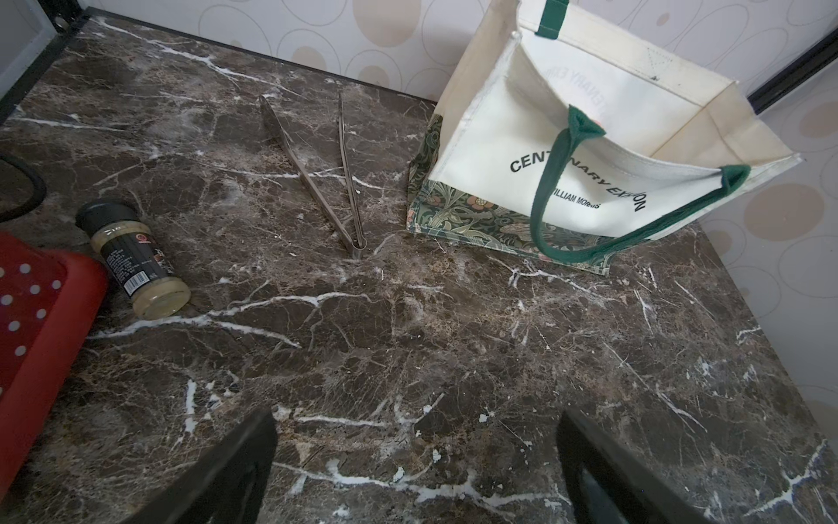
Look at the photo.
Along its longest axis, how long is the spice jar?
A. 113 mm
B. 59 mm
A

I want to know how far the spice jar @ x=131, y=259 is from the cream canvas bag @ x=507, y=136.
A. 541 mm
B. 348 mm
B

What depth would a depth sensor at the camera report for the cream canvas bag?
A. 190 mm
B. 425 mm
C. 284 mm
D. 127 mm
C

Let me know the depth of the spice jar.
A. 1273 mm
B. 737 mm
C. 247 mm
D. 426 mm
C

